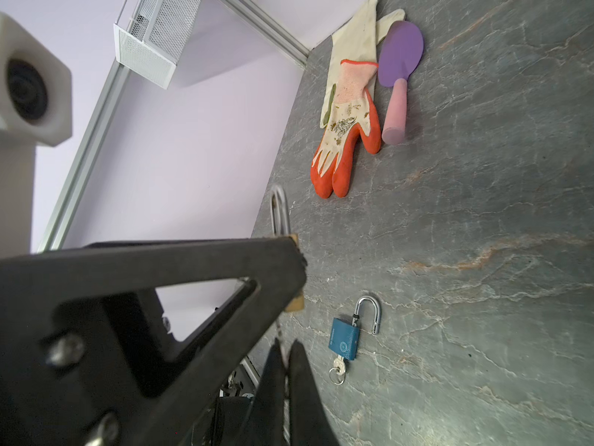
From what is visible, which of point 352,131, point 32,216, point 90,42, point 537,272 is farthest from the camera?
point 90,42

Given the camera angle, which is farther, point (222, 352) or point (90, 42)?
point (90, 42)

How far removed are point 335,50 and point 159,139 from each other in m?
0.442

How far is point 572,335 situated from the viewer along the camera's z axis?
176mm

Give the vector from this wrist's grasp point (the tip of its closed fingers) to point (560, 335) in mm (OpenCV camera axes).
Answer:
(183, 24, 84)

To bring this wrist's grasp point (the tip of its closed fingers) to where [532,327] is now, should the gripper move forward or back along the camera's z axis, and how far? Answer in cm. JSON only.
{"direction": "forward", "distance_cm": 9.6}

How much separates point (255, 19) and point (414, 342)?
76.1cm

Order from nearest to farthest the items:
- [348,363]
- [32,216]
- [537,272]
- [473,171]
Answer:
[32,216] < [537,272] < [473,171] < [348,363]

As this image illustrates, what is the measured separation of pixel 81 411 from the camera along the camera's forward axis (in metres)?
0.058

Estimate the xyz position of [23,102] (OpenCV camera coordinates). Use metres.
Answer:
(-0.093, -0.038, 0.079)

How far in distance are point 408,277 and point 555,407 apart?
0.128m

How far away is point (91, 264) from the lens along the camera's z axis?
0.199 feet

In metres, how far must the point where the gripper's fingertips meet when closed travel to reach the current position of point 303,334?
0.308

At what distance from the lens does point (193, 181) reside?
1.998 ft

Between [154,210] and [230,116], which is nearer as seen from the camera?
[154,210]

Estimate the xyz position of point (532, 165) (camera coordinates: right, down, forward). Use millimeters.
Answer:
(196, -45, 217)

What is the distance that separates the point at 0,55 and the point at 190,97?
60.4 cm

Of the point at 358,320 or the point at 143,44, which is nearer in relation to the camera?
the point at 358,320

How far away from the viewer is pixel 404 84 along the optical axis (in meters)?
0.343

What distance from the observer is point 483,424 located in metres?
0.198

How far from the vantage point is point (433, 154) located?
293mm

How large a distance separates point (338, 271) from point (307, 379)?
0.968 feet

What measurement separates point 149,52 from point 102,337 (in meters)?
0.517

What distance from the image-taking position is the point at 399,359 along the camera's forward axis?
26.0cm

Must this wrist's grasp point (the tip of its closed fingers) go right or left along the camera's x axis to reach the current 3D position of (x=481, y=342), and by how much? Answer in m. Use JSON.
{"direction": "right", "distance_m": 0.154}

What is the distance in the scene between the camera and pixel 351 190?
0.387m

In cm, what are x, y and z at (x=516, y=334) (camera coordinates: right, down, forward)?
(16.3, 7.8, 19.7)
